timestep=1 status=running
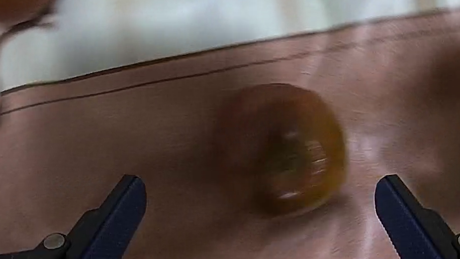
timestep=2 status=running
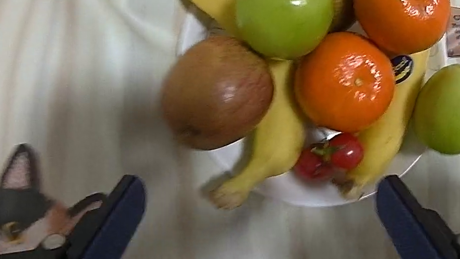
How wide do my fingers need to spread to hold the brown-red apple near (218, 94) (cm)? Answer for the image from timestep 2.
Around 5.8 cm.

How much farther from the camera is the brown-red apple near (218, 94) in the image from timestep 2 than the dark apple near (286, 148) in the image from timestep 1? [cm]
3.6 cm.

